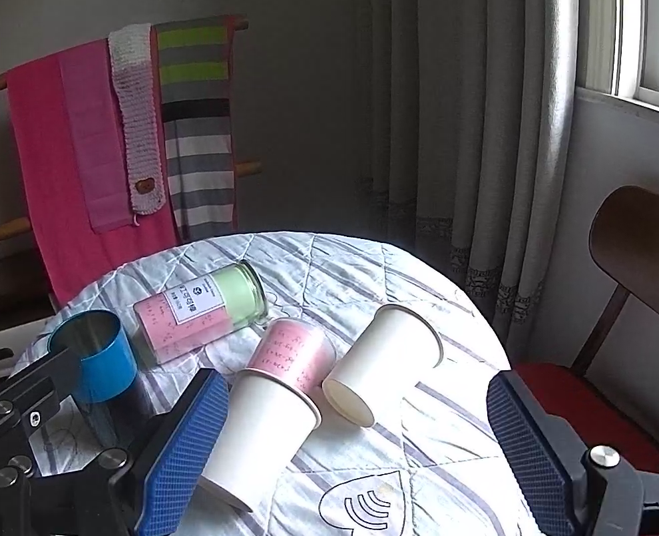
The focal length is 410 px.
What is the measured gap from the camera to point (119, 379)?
26.7 cm

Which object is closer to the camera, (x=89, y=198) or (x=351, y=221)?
(x=89, y=198)

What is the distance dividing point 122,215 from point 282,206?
64.4 cm

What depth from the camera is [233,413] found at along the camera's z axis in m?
0.260

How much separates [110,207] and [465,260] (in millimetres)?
1021

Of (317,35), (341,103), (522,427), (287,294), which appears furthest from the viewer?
(341,103)

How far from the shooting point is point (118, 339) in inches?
10.44

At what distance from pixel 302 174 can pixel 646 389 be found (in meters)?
1.336

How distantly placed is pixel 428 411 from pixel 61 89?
1213 millimetres

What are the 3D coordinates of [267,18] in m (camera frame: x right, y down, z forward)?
(-0.232, -0.886, 1.261)

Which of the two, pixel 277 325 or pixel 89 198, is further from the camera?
pixel 89 198

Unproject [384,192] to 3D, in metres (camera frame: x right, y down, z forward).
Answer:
(0.186, -0.259, 1.377)

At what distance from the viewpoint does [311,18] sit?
4.292ft

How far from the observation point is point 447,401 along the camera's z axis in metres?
0.326

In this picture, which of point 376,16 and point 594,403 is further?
point 376,16

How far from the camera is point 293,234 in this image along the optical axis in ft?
2.013

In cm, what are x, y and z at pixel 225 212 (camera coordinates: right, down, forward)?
(-32.0, -16.8, 122.5)

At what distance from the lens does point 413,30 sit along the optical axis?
39.36 inches

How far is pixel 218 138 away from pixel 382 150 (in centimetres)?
52.9

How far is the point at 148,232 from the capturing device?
1.156 metres

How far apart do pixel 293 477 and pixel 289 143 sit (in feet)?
4.475

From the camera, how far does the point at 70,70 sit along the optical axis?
896 millimetres

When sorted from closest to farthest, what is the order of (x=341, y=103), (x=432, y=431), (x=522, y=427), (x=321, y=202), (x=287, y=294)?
1. (x=522, y=427)
2. (x=432, y=431)
3. (x=287, y=294)
4. (x=341, y=103)
5. (x=321, y=202)
